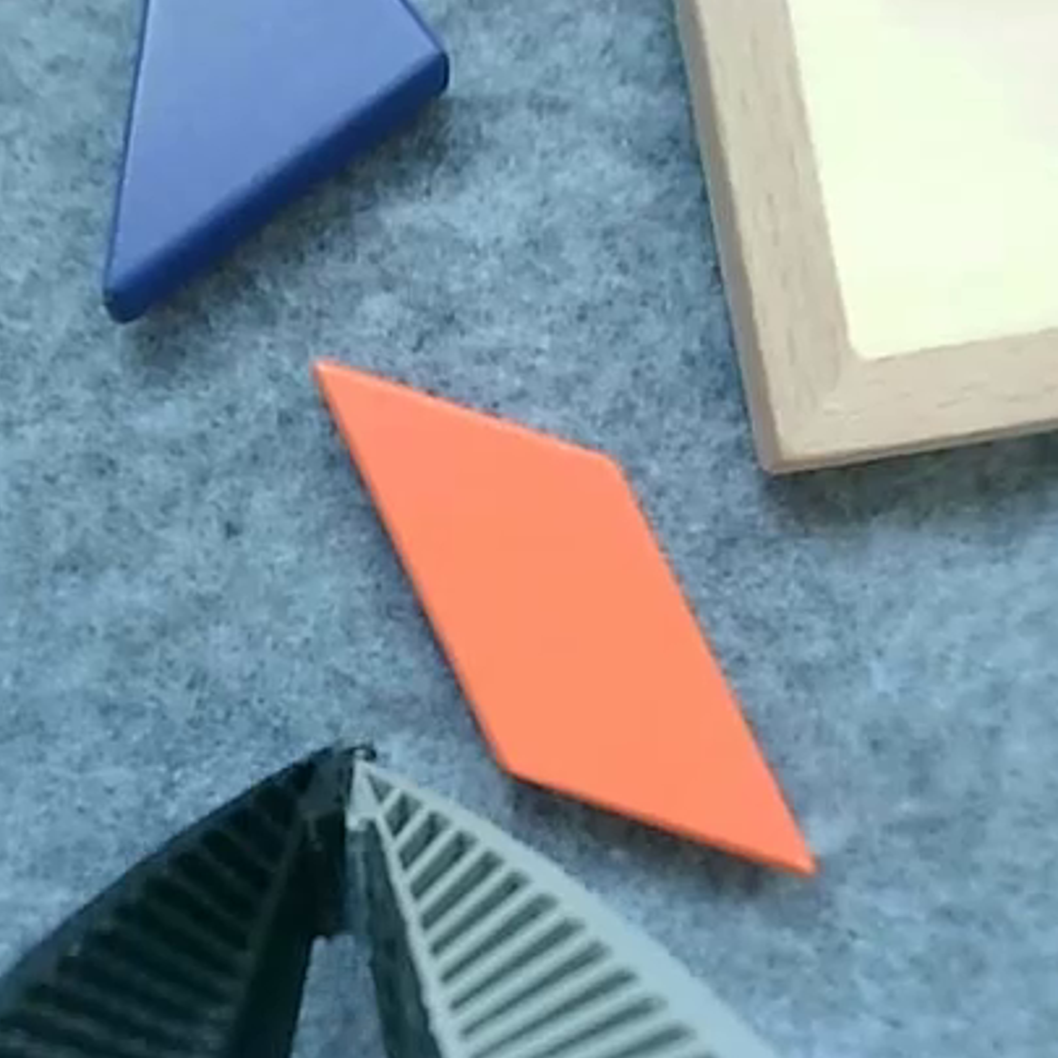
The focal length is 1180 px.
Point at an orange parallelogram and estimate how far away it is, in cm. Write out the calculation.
Location: (526, 542)
Edges: (455, 670), (666, 567)
Apparent size = sqrt((666 - 455)^2 + (670 - 567)^2) = 235 px
Physical size ≈ 2.4 cm
Depth = focal length * physical size / apparent size = 1180 * 2.4 / 235 = 12.1 cm
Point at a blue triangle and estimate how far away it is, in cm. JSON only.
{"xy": [270, 77], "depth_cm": 12.7}
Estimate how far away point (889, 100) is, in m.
0.130
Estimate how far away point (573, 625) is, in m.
0.122
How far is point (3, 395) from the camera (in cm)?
13.5
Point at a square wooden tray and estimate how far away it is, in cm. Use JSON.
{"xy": [983, 176], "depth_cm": 12.9}
